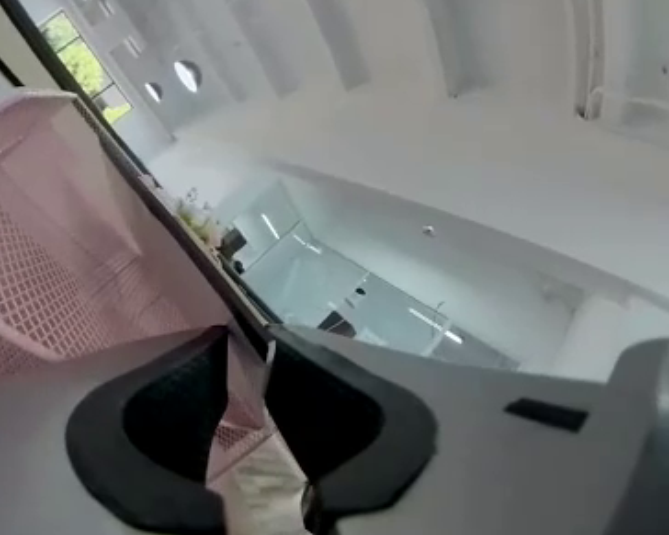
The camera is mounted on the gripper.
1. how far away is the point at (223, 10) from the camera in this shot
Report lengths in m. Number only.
2.788
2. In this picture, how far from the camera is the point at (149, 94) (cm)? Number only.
424.6
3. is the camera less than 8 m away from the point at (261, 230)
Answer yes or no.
Yes.
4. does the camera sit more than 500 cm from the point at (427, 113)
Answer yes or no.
No.
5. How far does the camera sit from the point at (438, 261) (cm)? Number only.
362.5
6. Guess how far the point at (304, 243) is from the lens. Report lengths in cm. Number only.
467.5
